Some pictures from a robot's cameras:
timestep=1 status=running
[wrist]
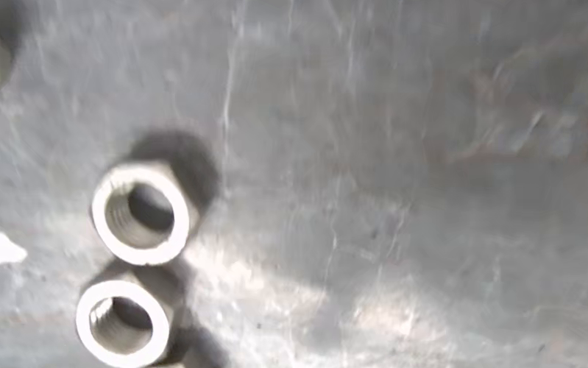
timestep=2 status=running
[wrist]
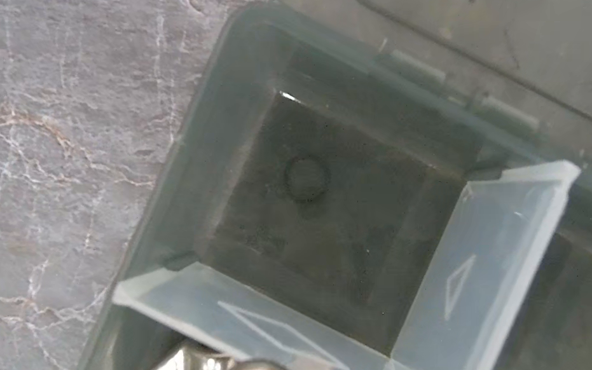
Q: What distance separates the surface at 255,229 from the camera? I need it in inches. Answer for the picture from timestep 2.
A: 5.5 inches
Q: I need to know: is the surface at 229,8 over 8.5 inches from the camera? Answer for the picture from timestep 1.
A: no
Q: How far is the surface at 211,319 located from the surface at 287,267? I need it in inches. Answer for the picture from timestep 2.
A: 1.8 inches
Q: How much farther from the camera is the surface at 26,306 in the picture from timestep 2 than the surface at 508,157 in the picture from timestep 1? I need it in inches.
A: 0.9 inches
